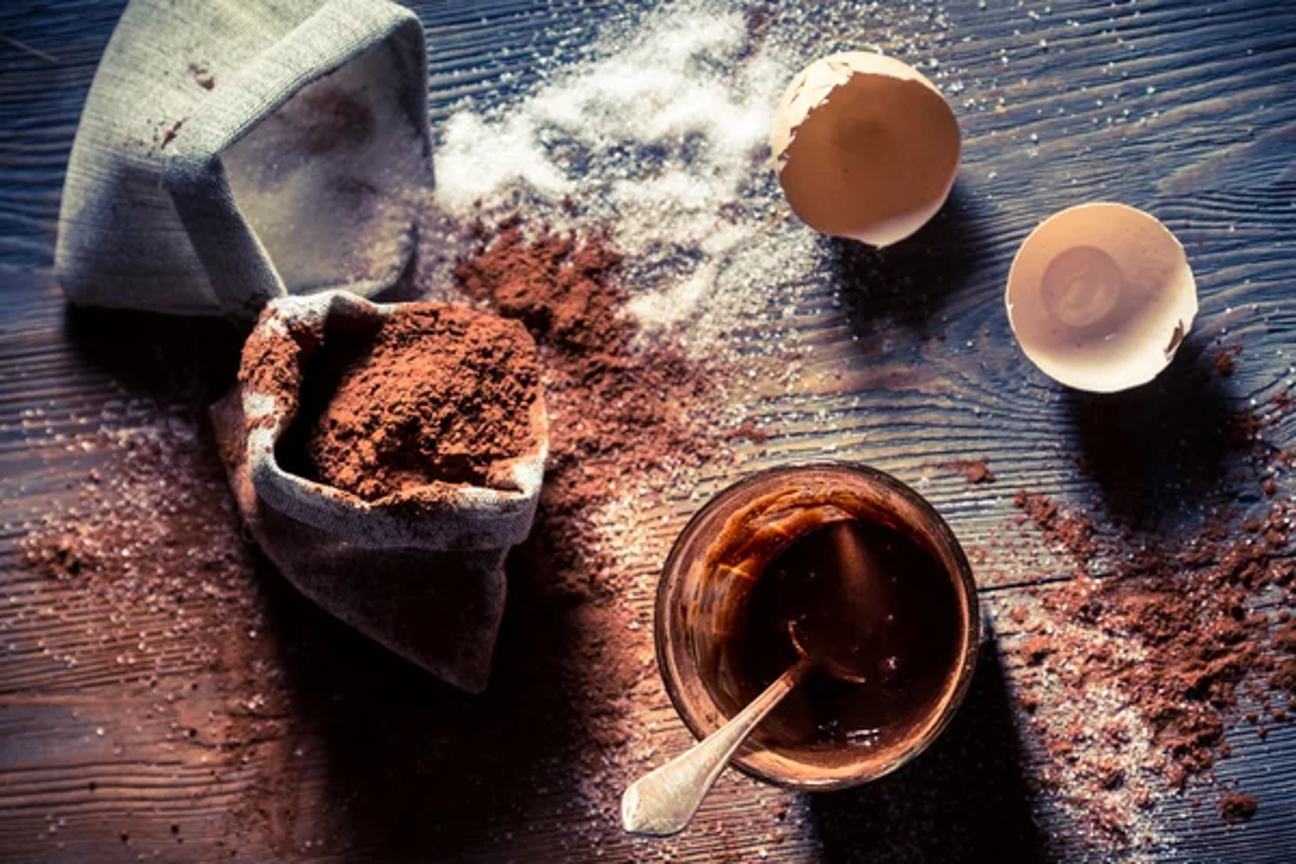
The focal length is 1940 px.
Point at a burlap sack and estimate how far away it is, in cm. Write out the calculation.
Position in the image: (389, 538)
Edges: (255, 331), (489, 668)
Span in pixels = sqrt((489 - 255)^2 + (668 - 331)^2) = 410 px
True span ≈ 9.8 cm
Distance from the camera = focal length * true span / span in pixels = 1940 * 9.8 / 410 = 46.4 cm
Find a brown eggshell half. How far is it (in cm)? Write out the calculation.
Position in the image: (865, 147)
Edges: (811, 65), (919, 227)
Span in pixels = sqrt((919 - 811)^2 + (227 - 65)^2) = 195 px
True span ≈ 4.8 cm
Distance from the camera = focal length * true span / span in pixels = 1940 * 4.8 / 195 = 47.8 cm
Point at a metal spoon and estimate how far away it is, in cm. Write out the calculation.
Position in the image: (713, 754)
Edges: (627, 830), (821, 657)
Span in pixels = sqrt((821 - 627)^2 + (830 - 657)^2) = 260 px
True span ≈ 5.3 cm
Distance from the camera = focal length * true span / span in pixels = 1940 * 5.3 / 260 = 39.5 cm
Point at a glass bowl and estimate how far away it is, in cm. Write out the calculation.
Position in the image: (720, 601)
Edges: (754, 774), (837, 463)
Span in pixels = sqrt((837 - 754)^2 + (774 - 463)^2) = 322 px
True span ≈ 7.3 cm
Distance from the camera = focal length * true span / span in pixels = 1940 * 7.3 / 322 = 44.0 cm
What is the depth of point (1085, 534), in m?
0.477
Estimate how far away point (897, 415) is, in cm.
48.3
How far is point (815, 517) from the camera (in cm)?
45.8
